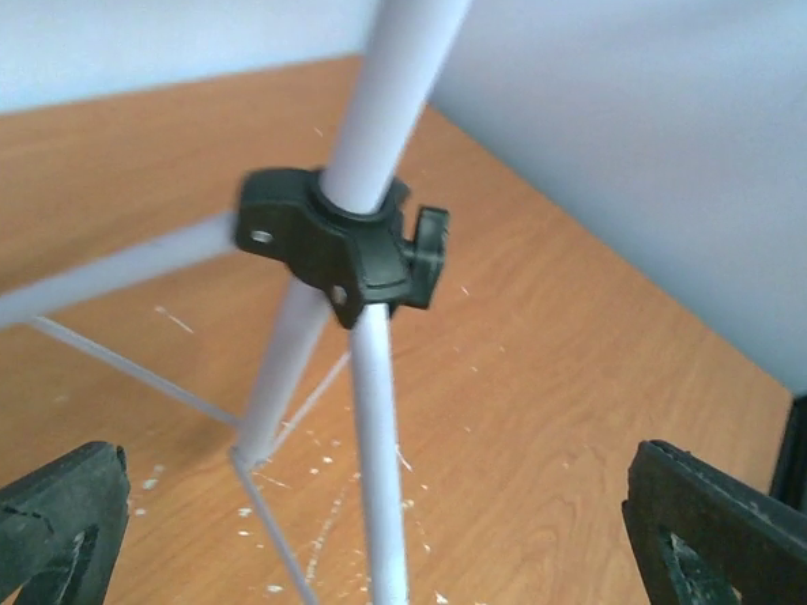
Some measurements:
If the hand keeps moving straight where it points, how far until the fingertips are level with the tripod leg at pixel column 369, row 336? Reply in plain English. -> Depth-wise, along the approach, the tripod leg at pixel column 369, row 336 lies in front of the fingers by 6.9 cm.
